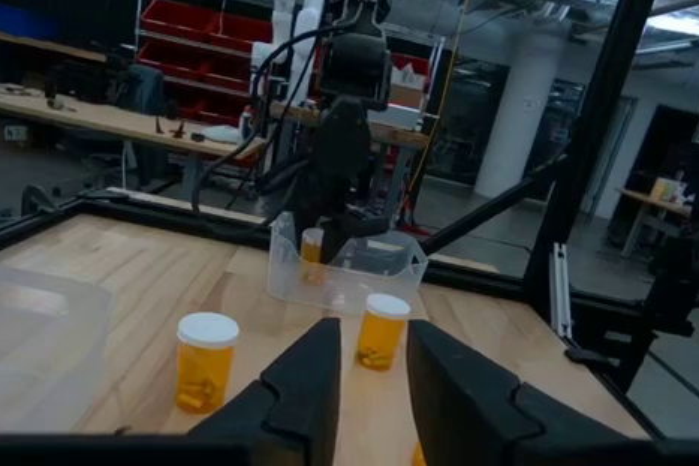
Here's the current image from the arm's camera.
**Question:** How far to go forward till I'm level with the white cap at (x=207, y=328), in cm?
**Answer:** 23.0 cm

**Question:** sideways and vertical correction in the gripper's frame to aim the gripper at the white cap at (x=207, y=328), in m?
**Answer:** left 0.108 m and down 0.118 m

